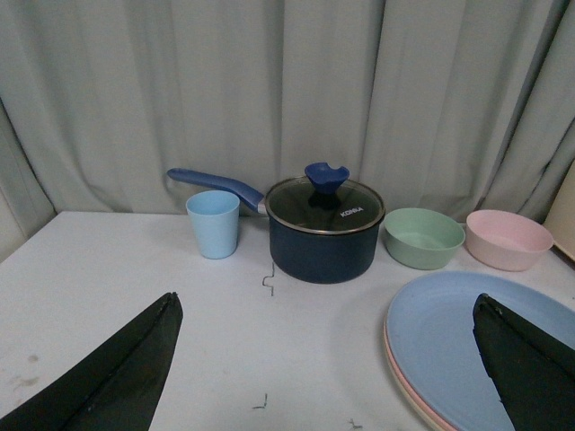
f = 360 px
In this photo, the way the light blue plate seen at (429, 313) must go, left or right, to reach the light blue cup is left.
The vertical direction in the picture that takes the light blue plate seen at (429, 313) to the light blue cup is up.
